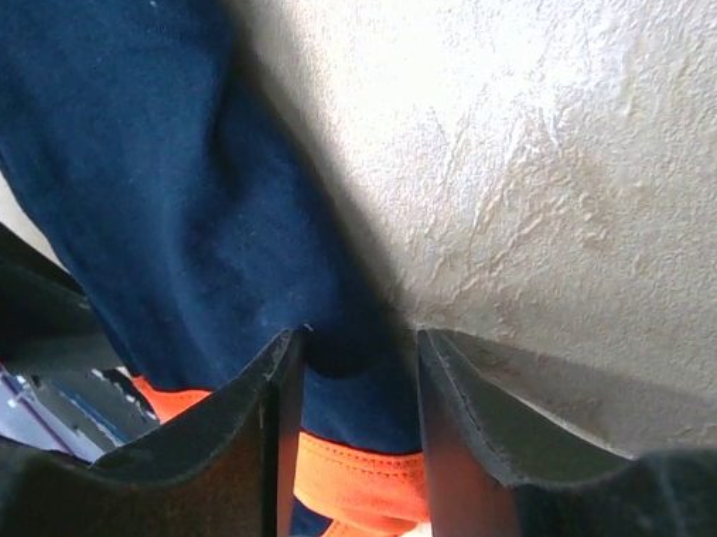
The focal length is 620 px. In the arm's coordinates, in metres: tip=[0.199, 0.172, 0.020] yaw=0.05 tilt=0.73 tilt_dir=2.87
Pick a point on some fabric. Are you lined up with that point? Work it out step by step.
Fabric: pixel (67, 19)
Going straight down, the gripper lands at: (361, 339)
Gap right in the image ≈ -0.069 m
Gap up in the image ≈ 0.066 m
Image right, in the arm's axes = (cos(yaw), sin(yaw)) = (cos(0.05), sin(0.05)) = (0.999, 0.050)
Image up, in the arm's axes = (-sin(yaw), cos(yaw)) = (-0.050, 0.999)
Move = gap right · image right + gap up · image up = -0.069 · (0.999, 0.050) + 0.066 · (-0.050, 0.999) = (-0.072, 0.062) m
Goal = tip + move = (0.199, 0.172) + (-0.072, 0.062) = (0.127, 0.234) m
Length of the move = √((-0.072)² + 0.062²) = 0.095 m
Lined up (within 0.02 m)? 0.095 ≥ 0.02, so no
